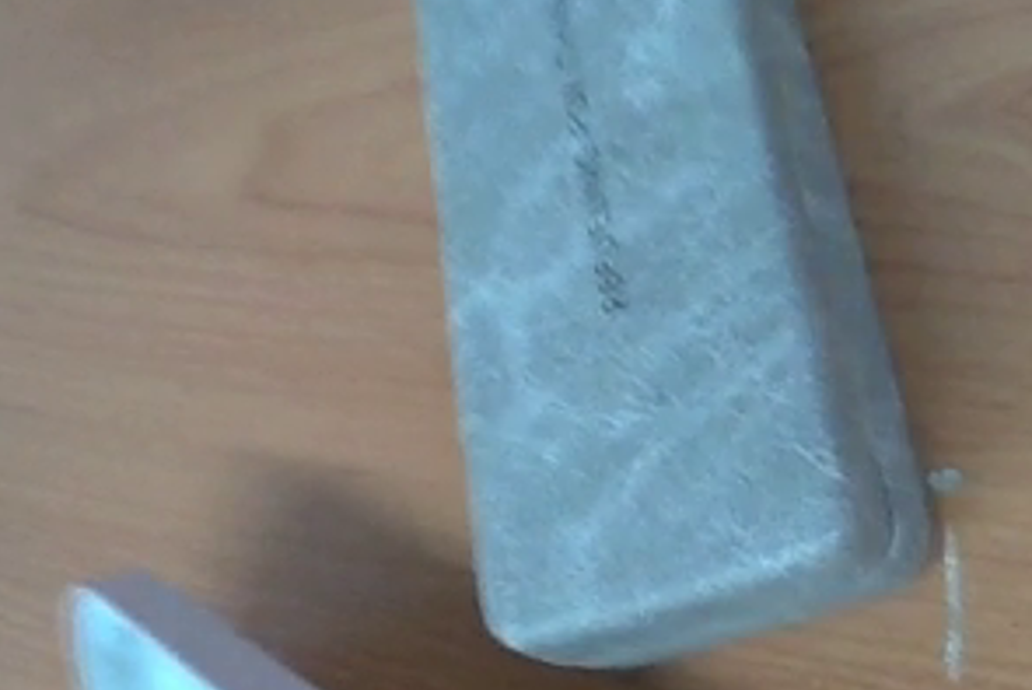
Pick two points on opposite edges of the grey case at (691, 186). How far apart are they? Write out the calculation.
Physical size ≈ 6.8 cm
Edges: (445, 250), (831, 151)
Size in pixels = sqrt((831 - 445)^2 + (250 - 151)^2) = 398 px
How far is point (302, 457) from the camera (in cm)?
31.0
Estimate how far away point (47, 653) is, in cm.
35.5
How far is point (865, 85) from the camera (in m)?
0.241
